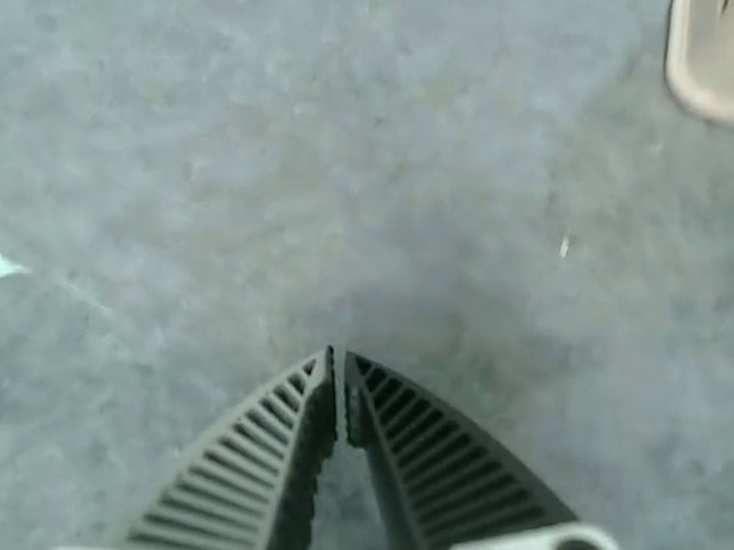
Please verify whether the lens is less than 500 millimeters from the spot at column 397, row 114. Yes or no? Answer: Yes.
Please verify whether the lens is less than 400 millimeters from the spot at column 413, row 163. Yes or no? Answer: Yes.
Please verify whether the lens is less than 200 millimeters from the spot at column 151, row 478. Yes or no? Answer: Yes.
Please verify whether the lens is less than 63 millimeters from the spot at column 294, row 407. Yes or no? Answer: No.
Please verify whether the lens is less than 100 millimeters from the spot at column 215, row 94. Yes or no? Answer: No.
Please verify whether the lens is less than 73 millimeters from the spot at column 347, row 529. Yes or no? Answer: No.
